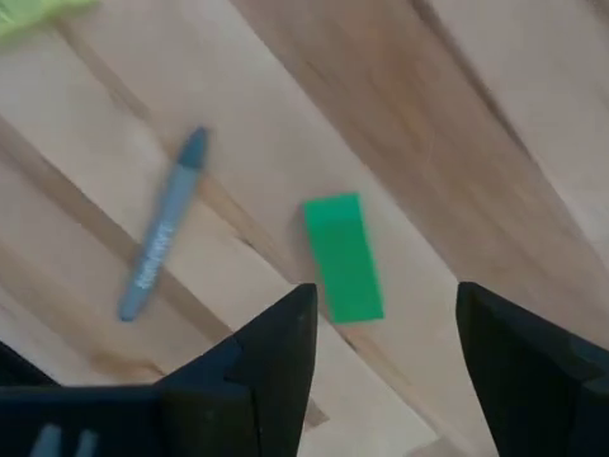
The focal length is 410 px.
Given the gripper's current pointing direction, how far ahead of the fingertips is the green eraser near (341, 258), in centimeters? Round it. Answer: approximately 4 centimeters
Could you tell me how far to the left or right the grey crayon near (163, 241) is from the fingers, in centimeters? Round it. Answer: 8 centimeters to the left
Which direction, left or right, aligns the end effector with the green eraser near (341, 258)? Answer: left
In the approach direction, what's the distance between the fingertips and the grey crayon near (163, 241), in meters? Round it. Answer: approximately 0.05 meters
